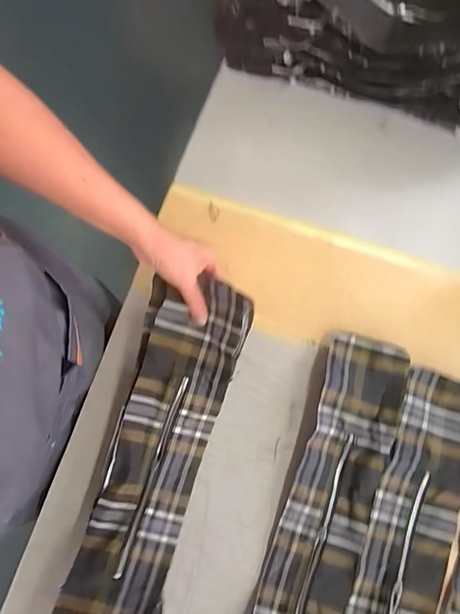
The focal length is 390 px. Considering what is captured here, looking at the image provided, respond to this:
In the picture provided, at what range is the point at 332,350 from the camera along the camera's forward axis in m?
0.540

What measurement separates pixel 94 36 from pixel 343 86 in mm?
1995

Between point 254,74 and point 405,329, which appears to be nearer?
point 405,329

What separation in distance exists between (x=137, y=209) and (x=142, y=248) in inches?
1.64

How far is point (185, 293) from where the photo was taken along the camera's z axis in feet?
1.596

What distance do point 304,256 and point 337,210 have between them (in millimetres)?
119

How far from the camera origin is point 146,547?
18.01 inches

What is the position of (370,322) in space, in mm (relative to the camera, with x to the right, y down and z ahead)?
(214, 28, 581)

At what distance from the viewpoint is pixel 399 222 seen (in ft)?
2.129

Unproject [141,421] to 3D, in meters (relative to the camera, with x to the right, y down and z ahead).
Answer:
(-0.116, 0.155, 0.509)

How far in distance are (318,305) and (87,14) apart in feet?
7.306

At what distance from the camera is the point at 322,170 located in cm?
67.7

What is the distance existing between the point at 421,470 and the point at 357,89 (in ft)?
1.934

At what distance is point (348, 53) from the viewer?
0.617 meters

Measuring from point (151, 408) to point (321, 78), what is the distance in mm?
578

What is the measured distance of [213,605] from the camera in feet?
1.540

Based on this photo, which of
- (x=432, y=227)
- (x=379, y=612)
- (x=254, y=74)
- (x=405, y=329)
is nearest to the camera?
(x=379, y=612)

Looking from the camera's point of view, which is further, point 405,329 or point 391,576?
point 405,329

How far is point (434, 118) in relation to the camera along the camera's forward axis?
2.178 feet

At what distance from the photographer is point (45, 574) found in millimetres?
492

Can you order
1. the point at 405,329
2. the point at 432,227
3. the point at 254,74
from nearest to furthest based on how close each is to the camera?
the point at 405,329 < the point at 432,227 < the point at 254,74

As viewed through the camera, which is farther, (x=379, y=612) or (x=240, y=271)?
(x=240, y=271)

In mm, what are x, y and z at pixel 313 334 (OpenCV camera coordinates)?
(129, 46, 587)
